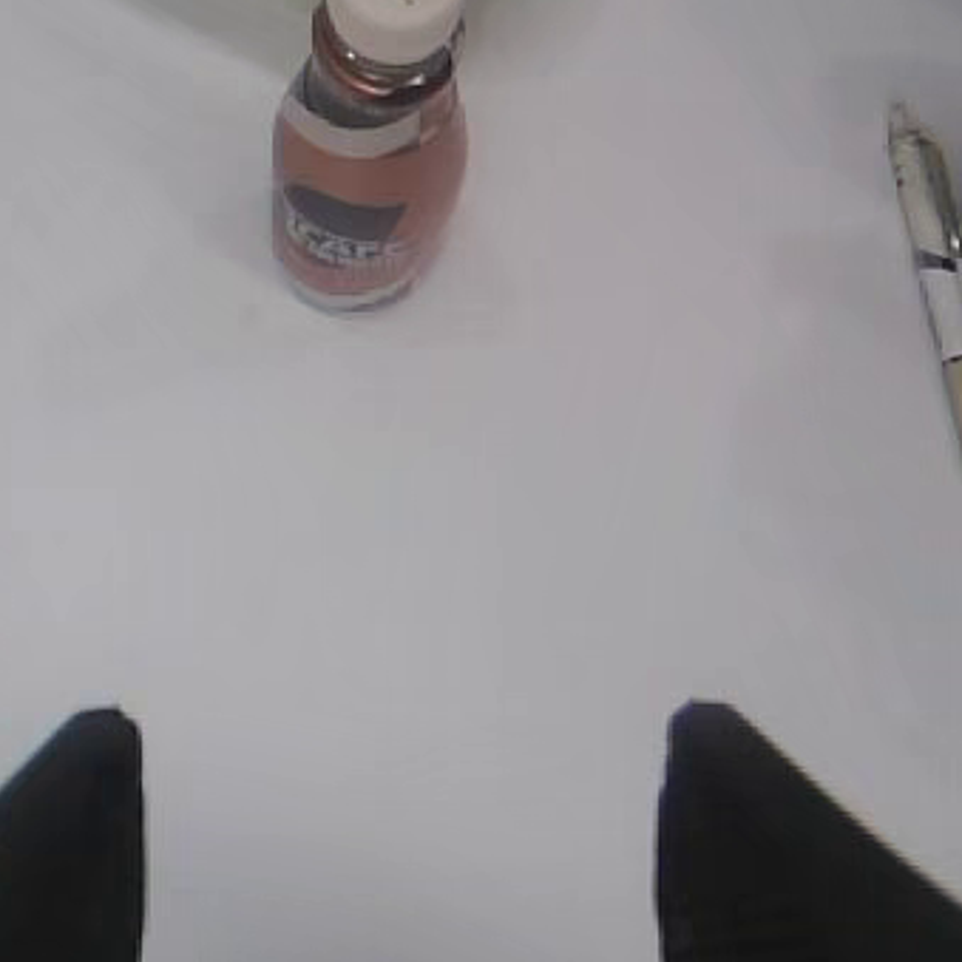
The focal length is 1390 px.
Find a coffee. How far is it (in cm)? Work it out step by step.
Pixel: (370, 112)
Edge pixels: (276, 110), (463, 110)
Span in pixels = 463 - 276 = 187 px
Real span ≈ 5.2 cm
Distance = focal length * real span / span in pixels = 1390 * 5.2 / 187 = 38.7 cm
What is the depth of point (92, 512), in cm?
45.0
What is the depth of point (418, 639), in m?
0.449
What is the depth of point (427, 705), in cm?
44.4
